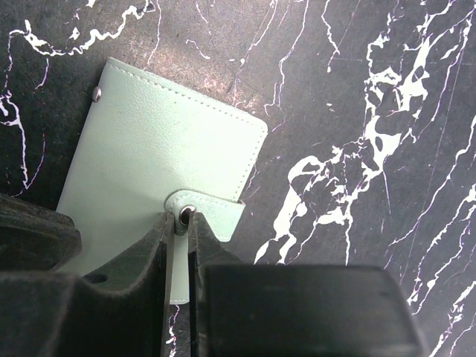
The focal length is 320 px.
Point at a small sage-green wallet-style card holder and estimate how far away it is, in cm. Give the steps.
Position in the image: (169, 145)
Endpoints: (73, 160), (239, 215)
Apparent size = sqrt((239 - 73)^2 + (215 - 160)^2) = 175 px
Real size: about 8.5 cm
Distance from the camera = focal length * real size / apparent size = 320 * 8.5 / 175 = 15.5 cm
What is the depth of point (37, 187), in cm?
14.5
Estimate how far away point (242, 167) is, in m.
0.16
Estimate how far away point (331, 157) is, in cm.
18.0
